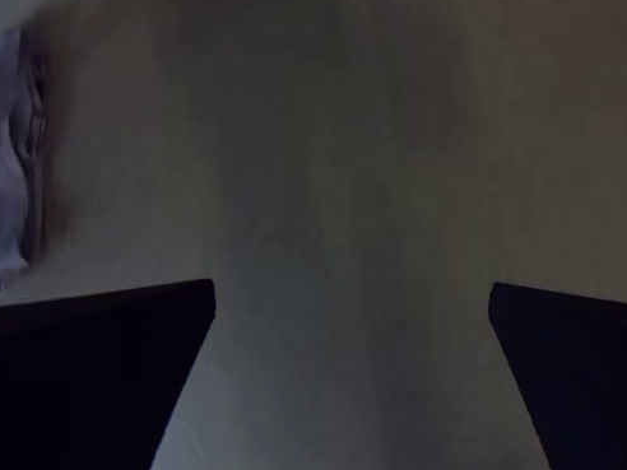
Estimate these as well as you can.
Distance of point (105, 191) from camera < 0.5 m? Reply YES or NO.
YES
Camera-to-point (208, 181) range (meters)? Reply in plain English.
Roughly 0.240 m from the viewpoint.
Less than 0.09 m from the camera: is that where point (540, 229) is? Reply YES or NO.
NO
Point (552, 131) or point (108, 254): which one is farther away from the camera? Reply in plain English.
The more distant is point (108, 254).
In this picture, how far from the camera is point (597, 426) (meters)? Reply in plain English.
I'd estimate 0.061 m.
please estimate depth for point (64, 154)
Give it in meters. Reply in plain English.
The camera is 0.278 m from point (64, 154).
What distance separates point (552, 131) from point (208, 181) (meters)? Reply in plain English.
About 0.183 m.
